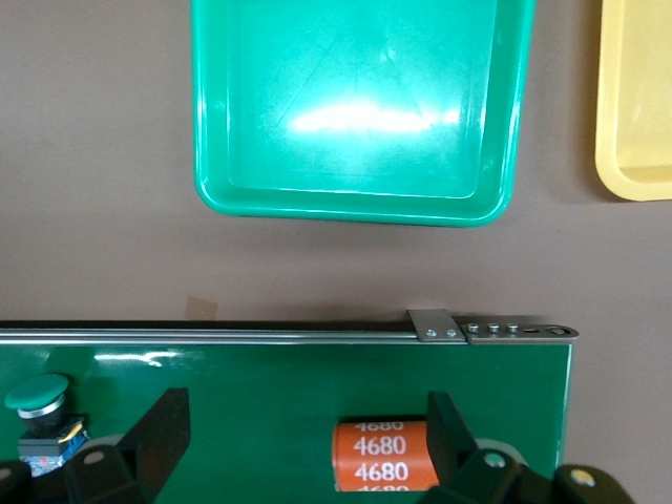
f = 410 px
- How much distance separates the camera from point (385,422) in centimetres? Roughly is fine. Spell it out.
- thirty-one centimetres
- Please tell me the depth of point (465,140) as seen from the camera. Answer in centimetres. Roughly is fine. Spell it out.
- thirty-three centimetres
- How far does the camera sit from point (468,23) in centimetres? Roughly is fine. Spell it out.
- thirty-one centimetres
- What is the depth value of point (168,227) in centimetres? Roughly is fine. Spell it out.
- thirty-six centimetres
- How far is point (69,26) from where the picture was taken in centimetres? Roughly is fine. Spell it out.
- thirty-four centimetres
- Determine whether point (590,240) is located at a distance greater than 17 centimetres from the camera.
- yep
